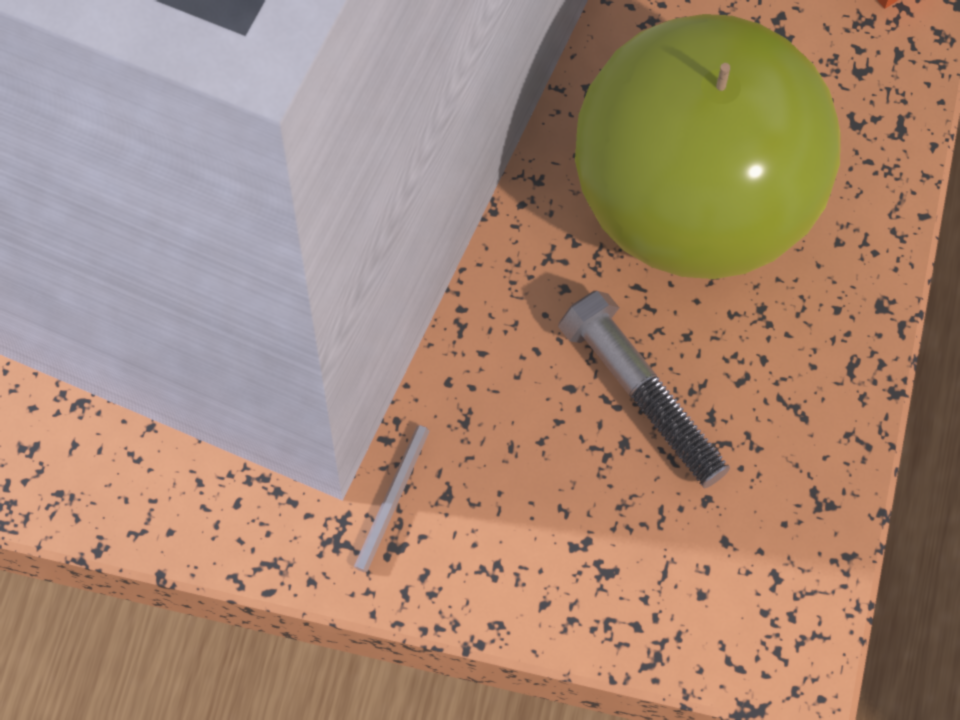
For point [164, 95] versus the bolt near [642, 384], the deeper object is the bolt near [642, 384].
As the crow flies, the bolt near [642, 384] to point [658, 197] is 5.7 centimetres.
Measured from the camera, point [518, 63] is 58.1 centimetres away.
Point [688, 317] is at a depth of 60.9 centimetres.
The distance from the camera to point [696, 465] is 58.1 centimetres.
